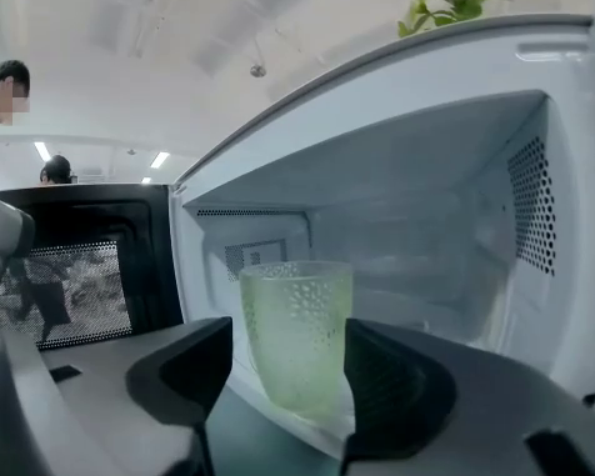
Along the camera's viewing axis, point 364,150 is 4.2 inches out.
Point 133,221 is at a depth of 6.5 inches.
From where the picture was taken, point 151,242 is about 7.1 inches away.
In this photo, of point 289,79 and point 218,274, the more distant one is point 289,79.
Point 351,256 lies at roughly 14.3 inches from the camera.
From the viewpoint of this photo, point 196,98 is 85.4 inches away.
